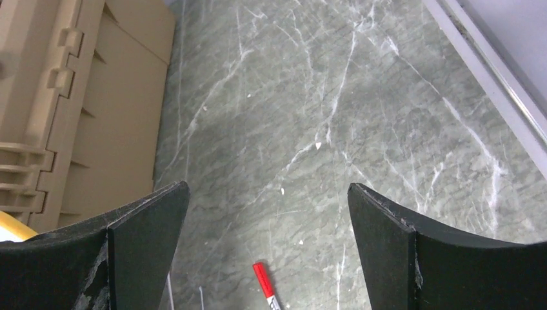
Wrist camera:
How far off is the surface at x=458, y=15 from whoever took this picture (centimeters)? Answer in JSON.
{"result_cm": 34.5}

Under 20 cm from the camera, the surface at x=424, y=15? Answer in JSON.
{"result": false}

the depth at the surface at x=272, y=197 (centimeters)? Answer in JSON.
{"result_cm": 36.6}

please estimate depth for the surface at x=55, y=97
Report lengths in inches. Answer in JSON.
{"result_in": 10.9}

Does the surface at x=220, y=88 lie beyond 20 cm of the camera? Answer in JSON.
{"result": true}

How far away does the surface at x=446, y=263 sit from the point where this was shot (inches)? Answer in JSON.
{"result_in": 2.5}

